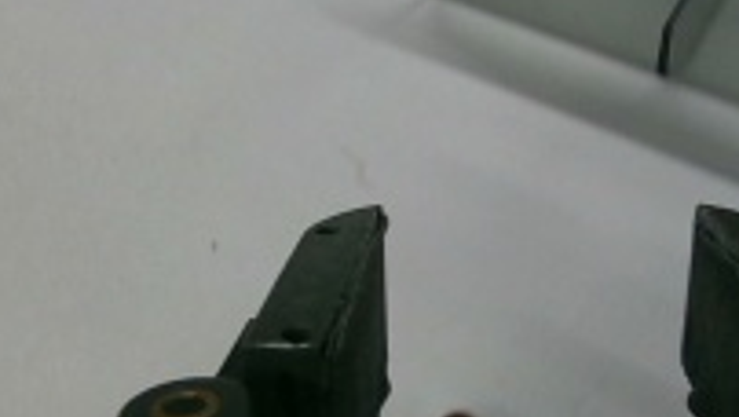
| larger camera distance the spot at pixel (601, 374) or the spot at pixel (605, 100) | the spot at pixel (605, 100) |
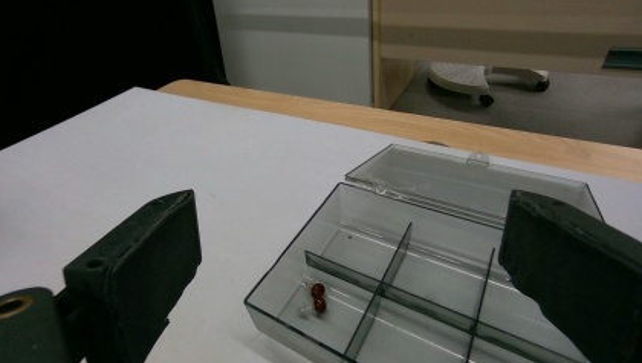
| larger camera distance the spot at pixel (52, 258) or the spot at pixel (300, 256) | the spot at pixel (52, 258) |
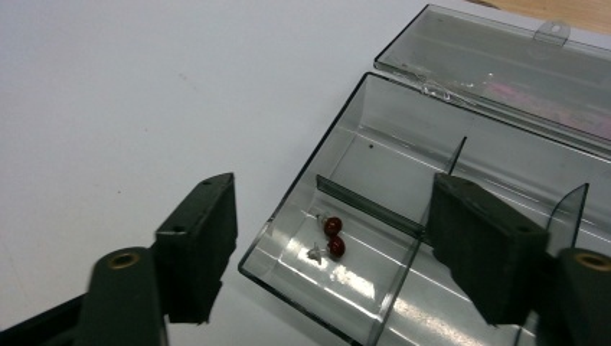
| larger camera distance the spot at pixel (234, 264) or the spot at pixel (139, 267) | the spot at pixel (234, 264) |
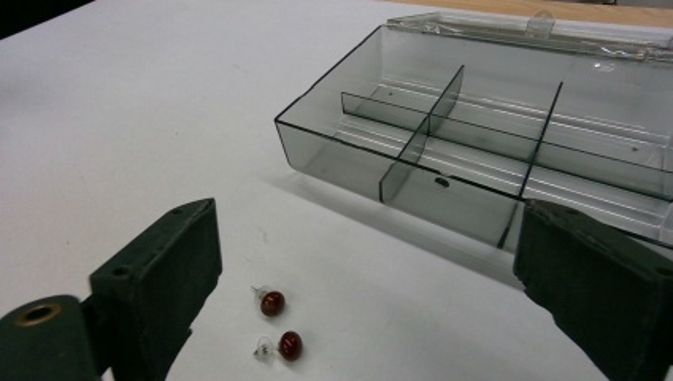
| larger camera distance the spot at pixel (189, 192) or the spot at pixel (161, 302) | the spot at pixel (189, 192) |
